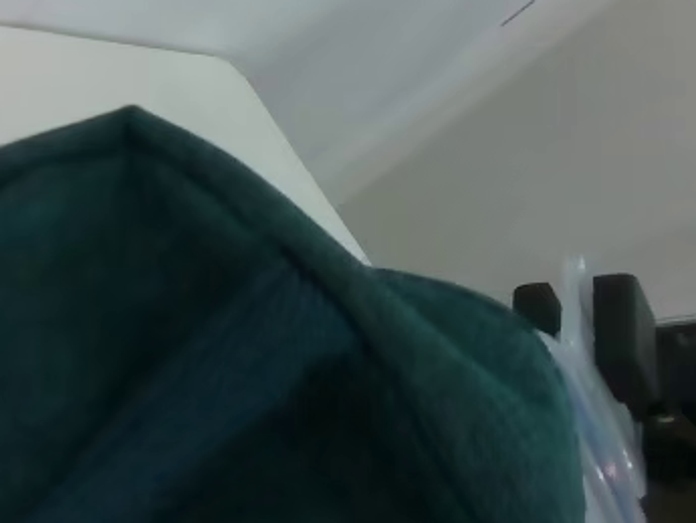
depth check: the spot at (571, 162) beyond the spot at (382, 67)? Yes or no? yes
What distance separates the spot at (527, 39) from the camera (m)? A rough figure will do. 1.5 m
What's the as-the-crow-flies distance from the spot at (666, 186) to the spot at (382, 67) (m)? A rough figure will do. 0.6 m
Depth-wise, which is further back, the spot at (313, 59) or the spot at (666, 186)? the spot at (666, 186)
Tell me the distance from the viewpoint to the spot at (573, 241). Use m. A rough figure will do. 1.7 m
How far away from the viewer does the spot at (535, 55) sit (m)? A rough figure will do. 1.6 m
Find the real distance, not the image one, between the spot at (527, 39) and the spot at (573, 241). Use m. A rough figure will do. 0.3 m
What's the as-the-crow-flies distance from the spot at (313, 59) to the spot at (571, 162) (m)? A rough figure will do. 0.7 m
